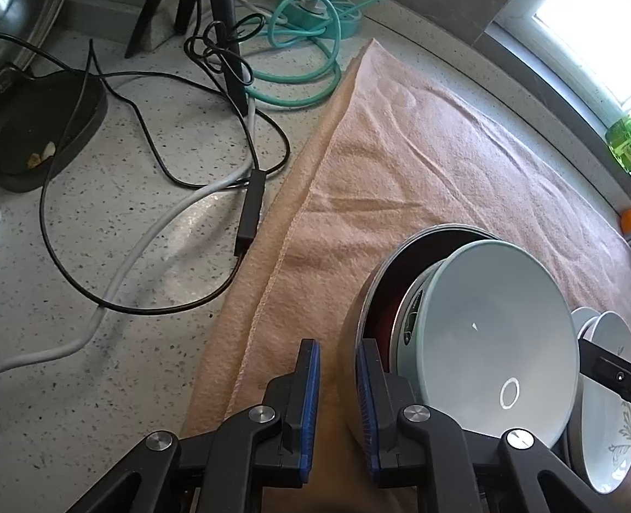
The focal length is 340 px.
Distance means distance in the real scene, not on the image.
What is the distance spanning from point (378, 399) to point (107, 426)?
0.183 metres

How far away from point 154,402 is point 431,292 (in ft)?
0.573

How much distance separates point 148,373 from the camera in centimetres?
18.7

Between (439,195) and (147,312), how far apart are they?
0.237 m

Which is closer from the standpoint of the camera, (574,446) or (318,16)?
(574,446)

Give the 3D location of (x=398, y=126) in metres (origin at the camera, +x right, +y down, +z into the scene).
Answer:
(0.075, -0.120, 0.289)

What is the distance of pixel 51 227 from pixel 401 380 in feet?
0.831

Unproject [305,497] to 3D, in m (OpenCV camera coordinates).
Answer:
(-0.008, 0.138, 0.158)

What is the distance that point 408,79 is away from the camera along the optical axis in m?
0.332

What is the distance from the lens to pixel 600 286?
0.318 metres

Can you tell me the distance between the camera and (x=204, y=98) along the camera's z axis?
11.00 inches

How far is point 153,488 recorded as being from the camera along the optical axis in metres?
0.052

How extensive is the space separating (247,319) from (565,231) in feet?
1.243

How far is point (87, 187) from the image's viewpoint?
216 mm

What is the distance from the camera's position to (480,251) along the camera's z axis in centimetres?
14.5

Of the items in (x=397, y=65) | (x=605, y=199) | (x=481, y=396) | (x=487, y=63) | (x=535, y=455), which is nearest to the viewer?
(x=535, y=455)

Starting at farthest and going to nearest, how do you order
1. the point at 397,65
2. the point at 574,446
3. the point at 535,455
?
the point at 397,65 → the point at 574,446 → the point at 535,455

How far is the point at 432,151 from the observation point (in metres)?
0.290

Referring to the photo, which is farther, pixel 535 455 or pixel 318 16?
pixel 318 16

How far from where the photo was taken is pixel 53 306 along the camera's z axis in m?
0.179

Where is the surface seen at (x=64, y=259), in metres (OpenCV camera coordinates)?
(-0.180, 0.001, 0.192)

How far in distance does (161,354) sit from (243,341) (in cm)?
6.4

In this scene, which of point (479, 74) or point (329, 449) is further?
point (479, 74)
